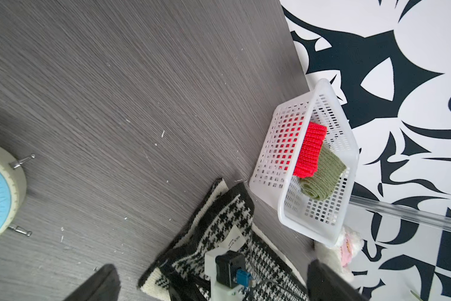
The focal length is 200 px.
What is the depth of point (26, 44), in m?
0.19
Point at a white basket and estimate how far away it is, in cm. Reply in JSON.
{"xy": [314, 217], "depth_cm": 57.8}
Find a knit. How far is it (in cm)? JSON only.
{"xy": [306, 165], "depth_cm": 43.1}
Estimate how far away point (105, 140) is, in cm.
24.5
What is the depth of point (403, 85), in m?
0.46
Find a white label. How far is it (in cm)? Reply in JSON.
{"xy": [234, 241], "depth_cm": 38.1}
